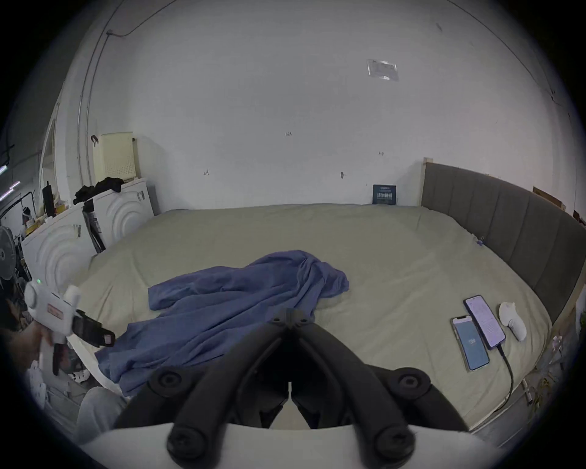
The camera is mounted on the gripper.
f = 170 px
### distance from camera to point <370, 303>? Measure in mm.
Around 347 mm.

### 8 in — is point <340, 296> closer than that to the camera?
no

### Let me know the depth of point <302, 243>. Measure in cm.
Looks like 61.9 cm.

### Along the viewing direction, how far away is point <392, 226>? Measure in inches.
It's 27.3 in away.

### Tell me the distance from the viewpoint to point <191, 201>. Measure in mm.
Looks like 1265 mm.

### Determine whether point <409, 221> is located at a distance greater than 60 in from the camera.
no

